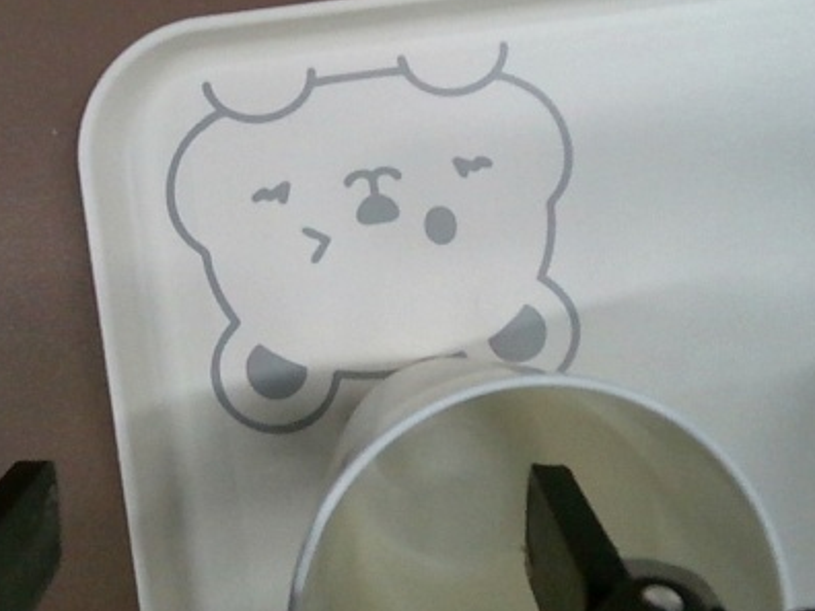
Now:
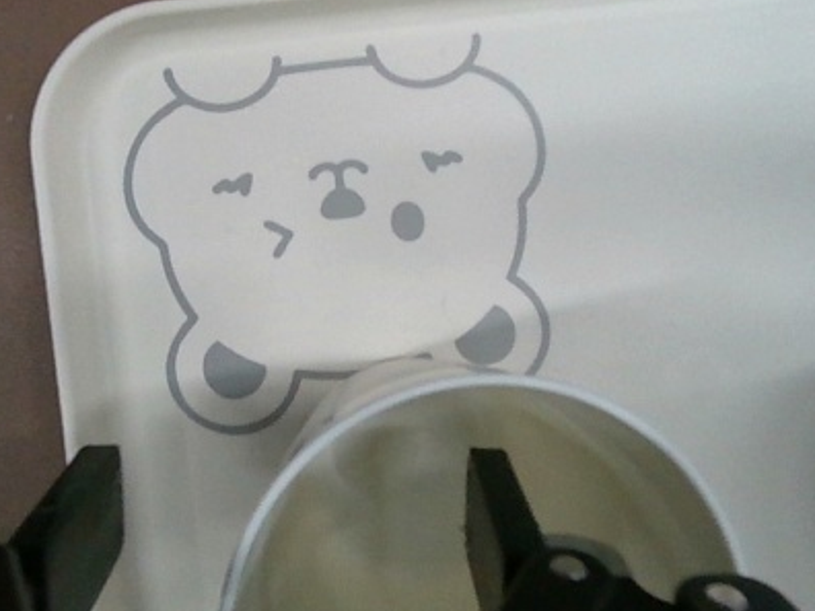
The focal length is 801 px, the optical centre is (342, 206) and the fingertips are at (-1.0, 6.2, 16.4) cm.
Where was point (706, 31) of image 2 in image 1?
[725, 35]
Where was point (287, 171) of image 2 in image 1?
[323, 179]
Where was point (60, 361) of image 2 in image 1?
[111, 368]
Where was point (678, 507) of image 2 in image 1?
[715, 498]
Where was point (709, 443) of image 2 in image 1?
[736, 434]
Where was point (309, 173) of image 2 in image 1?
[345, 181]
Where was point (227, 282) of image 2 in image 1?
[268, 288]
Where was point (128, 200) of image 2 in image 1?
[171, 210]
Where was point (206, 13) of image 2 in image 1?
[242, 29]
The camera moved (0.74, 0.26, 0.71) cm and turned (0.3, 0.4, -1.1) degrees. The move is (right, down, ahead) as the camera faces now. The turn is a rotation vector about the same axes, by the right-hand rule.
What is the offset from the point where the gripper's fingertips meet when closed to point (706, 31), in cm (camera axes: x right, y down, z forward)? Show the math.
Match in image 1: (725, 35)
Lens distortion: small
Corrected for the turn = (725, 35) rotated by (-0.3, -0.4, 1.1) degrees = (721, 47)
Shift in y = 47 - 31 = 16 px
Pixels from centre = 47 - 206 = -159 px
Depth = (focal length * move down - pixels from centre * move ahead) / shift = (801 * 0.26 - (-159) * 0.71) / 16 = (208.26 - (-112.89)) / 16 = 321.15 / 16 = 20.1 cm
Right of the camera = (x - centre x) * depth / focal length = (706 - 342) * 20.1 / 801 = 9.1 cm
Down from the camera = (y - centre y) * depth / focal length = (31 - 206) * 20.1 / 801 = -4.4 cm
Offset = (right, down, depth) - fingertips = (9.1, -4.4, 20.1) - (-1.0, 6.2, 16.4) = (10.1, -10.6, 3.7) cm
Between the fingers? no
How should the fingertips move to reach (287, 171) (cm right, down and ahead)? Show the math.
Match in image 1: (323, 179)
Lens distortion: small
Corrected for the turn = (323, 179) rotated by (-0.3, -0.4, 1.1) degrees = (318, 183)
Shift in x = 318 - 287 = 31 px
Pixels from centre = 318 - 342 = -24 px
Depth = (focal length * move right - pixels from centre * move ahead) / shift = (801 * 0.74 - (-24) * 0.71) / 31 = (592.74 - (-17.04)) / 31 = 609.78 / 31 = 19.7 cm
Right of the camera = (x - centre x) * depth / focal length = (287 - 342) * 19.7 / 801 = -1.4 cm
Down from the camera = (y - centre y) * depth / focal length = (171 - 206) * 19.7 / 801 = -0.9 cm
Offset = (right, down, depth) - fingertips = (-1.4, -0.9, 19.7) - (-1.0, 6.2, 16.4) = (-0.4, -7.1, 3.3) cm
Between the fingers? no
